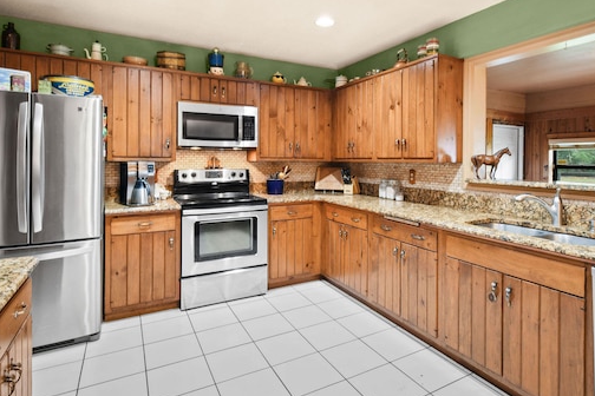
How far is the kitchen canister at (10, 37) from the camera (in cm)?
296.7
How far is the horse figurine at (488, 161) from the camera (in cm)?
308.6
